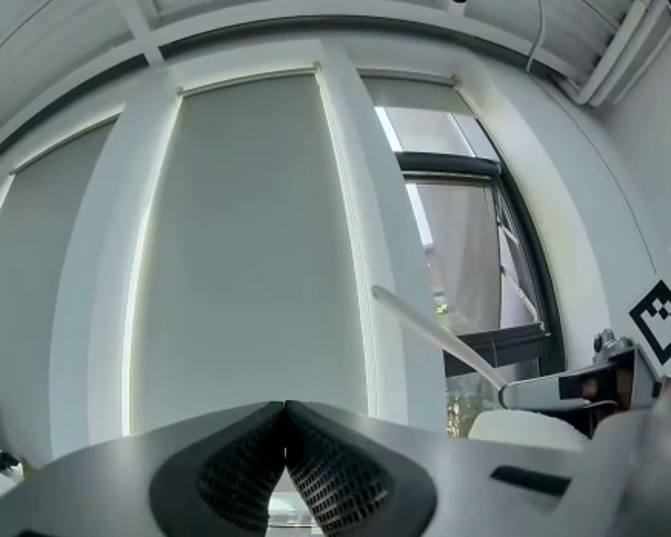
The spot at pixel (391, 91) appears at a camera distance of 127 centimeters.
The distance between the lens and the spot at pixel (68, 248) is 51 centimeters.
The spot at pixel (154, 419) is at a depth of 52 centimeters.
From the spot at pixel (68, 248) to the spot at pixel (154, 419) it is 72 centimeters.
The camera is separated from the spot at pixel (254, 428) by 8 centimeters.
